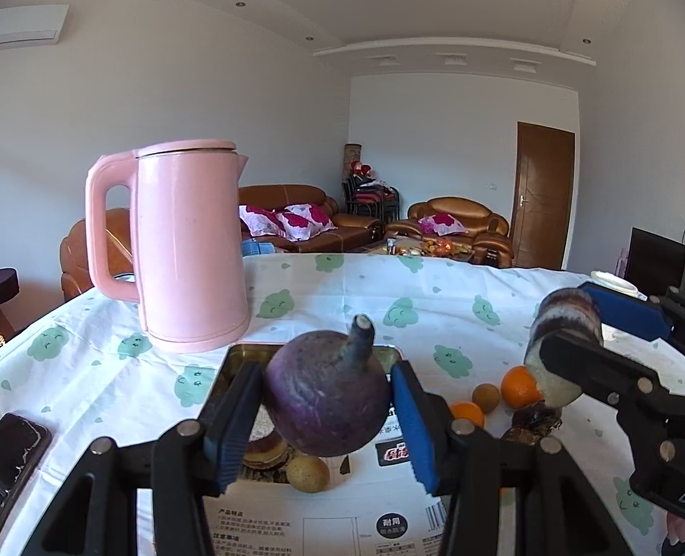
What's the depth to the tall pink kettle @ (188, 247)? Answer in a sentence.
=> Its depth is about 290 mm.
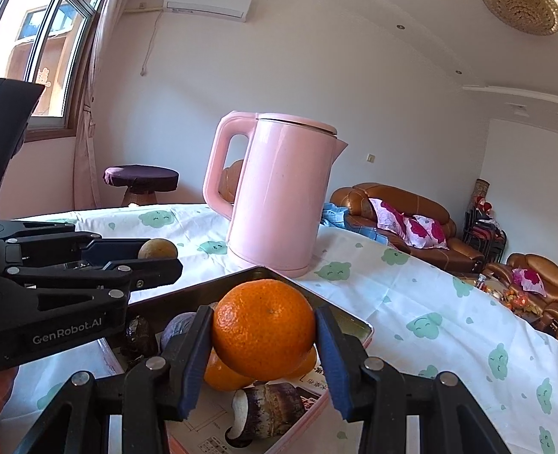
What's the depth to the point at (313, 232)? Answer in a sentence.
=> Its depth is about 395 mm.
